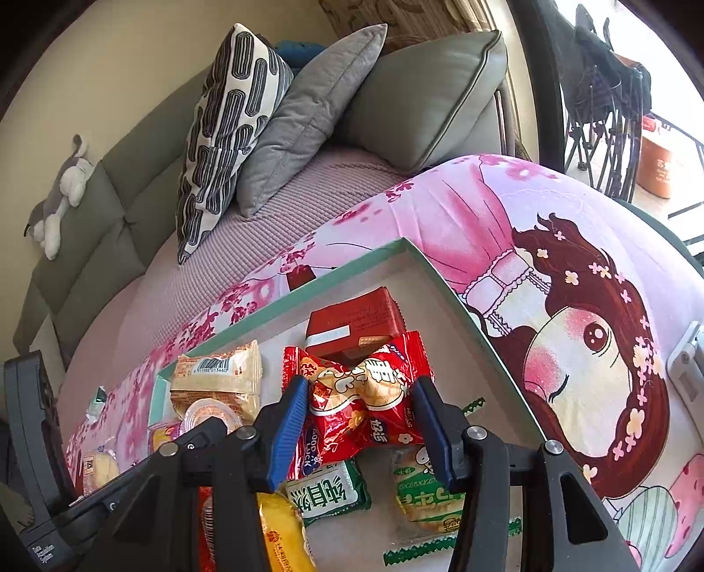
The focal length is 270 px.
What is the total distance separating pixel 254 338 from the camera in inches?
9.14

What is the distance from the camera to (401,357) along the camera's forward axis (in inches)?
4.92

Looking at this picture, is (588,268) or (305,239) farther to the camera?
(305,239)

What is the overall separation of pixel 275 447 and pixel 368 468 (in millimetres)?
89

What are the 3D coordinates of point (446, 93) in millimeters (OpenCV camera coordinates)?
(123, -299, 269)

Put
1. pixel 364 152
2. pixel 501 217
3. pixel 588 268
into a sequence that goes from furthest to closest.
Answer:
pixel 364 152 → pixel 501 217 → pixel 588 268

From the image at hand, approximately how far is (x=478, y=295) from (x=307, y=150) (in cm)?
37.2

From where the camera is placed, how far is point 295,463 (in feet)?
0.330

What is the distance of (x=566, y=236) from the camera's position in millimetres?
168

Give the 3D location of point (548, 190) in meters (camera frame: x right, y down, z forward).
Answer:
(0.196, -0.124, 0.206)

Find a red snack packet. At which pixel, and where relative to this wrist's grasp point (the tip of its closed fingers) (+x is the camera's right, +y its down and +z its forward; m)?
(359, 396), offset (0.000, 0.000, -0.018)

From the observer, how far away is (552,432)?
10.7 centimetres

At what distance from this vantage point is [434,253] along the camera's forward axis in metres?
0.218

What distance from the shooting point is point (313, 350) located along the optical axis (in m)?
0.173

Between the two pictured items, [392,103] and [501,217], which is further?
[392,103]

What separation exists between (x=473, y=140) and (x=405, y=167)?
12.5 centimetres

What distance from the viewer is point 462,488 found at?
62 millimetres

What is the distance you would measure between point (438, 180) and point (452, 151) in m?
0.098
